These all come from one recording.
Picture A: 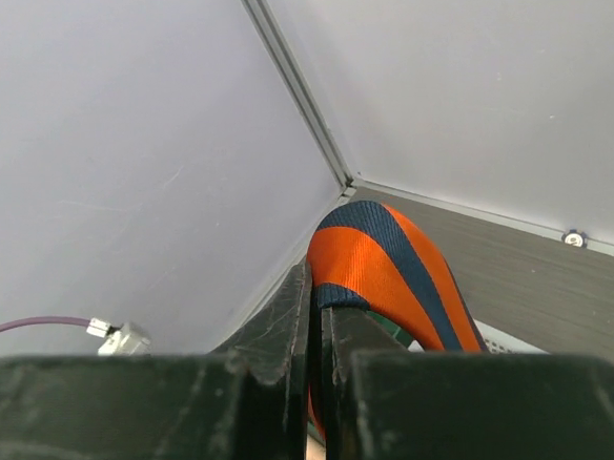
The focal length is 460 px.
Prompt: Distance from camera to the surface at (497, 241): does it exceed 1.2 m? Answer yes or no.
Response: no

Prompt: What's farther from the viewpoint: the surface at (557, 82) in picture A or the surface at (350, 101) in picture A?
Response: surface at (350, 101) in picture A

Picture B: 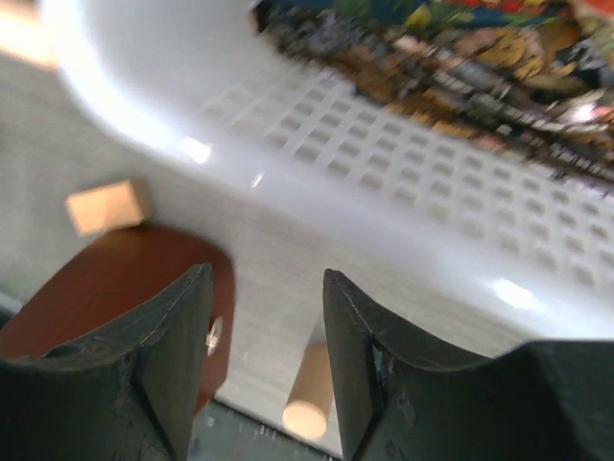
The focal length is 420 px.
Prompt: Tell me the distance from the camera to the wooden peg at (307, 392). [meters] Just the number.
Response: 0.221

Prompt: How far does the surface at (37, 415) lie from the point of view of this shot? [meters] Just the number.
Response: 0.045

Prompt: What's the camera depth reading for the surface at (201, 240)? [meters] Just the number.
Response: 0.246

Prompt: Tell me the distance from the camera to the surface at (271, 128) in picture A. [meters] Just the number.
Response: 0.914

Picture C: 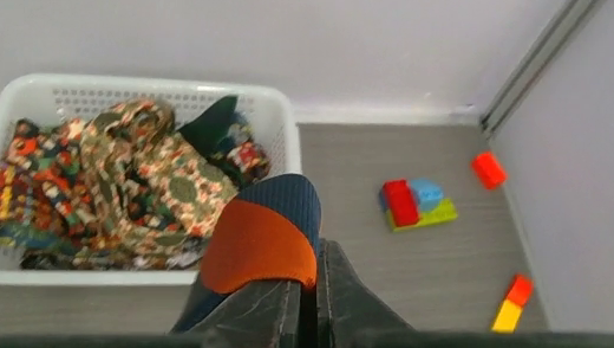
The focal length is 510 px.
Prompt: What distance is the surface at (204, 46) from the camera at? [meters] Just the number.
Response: 0.677

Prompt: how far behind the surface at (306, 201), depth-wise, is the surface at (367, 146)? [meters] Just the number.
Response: 0.656

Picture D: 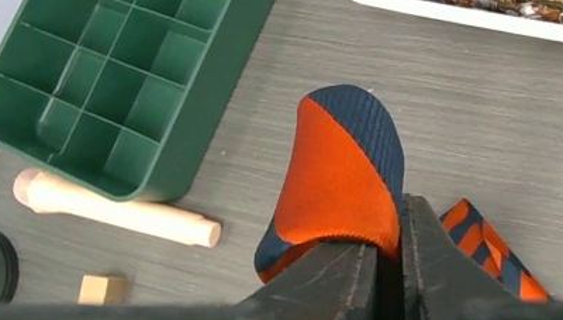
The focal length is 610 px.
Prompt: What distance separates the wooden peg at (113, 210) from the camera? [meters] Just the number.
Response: 0.664

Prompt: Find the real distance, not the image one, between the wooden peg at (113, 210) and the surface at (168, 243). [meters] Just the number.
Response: 0.063

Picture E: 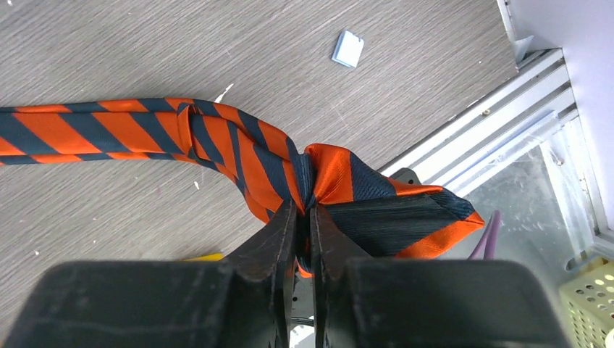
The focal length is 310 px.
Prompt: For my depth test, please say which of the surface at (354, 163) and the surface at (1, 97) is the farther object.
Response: surface at (1, 97)

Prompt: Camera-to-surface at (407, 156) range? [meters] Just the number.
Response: 0.344

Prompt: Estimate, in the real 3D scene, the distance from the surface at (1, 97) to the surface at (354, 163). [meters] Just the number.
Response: 0.294

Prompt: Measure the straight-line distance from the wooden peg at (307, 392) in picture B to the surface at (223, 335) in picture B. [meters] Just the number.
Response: 0.067

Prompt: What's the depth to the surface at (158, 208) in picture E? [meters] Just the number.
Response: 0.302

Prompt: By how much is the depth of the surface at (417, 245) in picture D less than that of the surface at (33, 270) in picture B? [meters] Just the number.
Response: 0.195

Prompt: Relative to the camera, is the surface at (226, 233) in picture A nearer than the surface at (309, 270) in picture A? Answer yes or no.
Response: no

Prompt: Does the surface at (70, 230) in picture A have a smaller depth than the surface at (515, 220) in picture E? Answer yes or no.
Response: no

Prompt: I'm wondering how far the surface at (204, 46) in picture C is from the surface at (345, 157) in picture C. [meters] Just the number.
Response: 0.254

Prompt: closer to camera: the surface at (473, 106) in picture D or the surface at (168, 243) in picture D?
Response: surface at (473, 106) in picture D

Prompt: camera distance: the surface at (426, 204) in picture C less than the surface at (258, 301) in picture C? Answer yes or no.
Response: no

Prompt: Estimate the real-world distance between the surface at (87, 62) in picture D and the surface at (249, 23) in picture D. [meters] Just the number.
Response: 0.221

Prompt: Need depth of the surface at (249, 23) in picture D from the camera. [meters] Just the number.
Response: 0.646

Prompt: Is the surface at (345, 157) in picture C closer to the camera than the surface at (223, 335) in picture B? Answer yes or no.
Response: no

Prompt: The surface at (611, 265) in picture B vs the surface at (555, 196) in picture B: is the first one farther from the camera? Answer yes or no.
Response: no

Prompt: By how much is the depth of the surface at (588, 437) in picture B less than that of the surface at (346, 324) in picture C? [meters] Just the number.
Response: 0.051

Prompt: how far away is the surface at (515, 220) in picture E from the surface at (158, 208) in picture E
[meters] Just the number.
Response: 0.424

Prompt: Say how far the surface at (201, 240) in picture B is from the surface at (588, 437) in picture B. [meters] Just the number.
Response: 0.230

